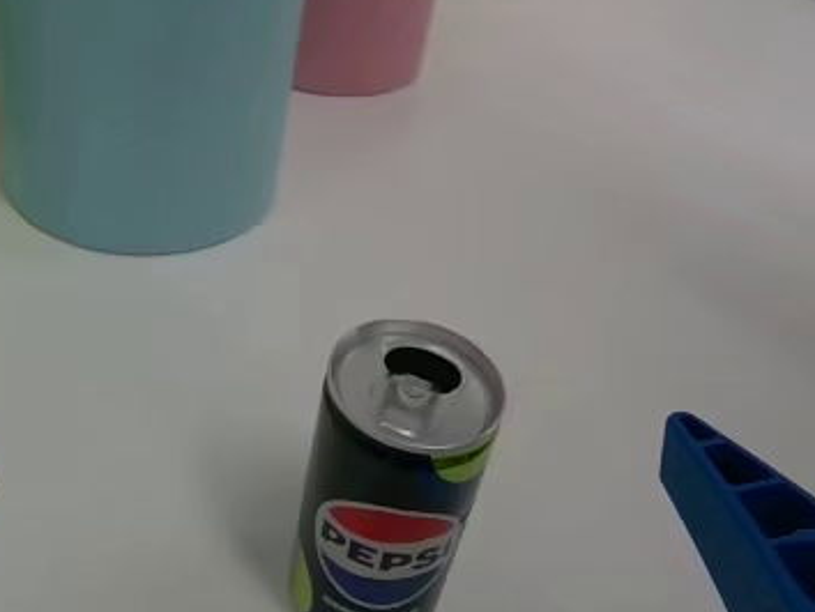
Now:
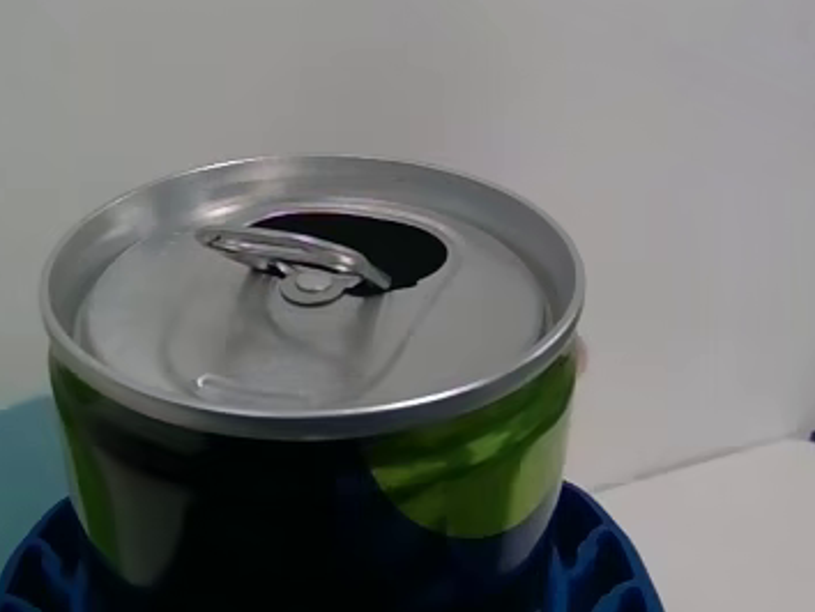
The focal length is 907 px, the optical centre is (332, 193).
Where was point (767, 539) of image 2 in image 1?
[657, 5]
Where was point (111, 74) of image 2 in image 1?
out of view
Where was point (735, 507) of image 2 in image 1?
out of view
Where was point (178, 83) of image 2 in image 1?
out of view
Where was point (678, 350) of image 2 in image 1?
out of view
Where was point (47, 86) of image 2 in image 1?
out of view
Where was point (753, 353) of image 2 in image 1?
out of view
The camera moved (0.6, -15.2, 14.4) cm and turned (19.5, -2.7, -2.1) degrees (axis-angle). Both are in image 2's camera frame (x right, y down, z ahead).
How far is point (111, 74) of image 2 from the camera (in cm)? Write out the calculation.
Same point in image 1: out of view, so can't triangulate
Depth ≈ 44.1 cm
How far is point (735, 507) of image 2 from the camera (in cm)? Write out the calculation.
Same point in image 1: out of view, so can't triangulate
Depth ≈ 77.3 cm
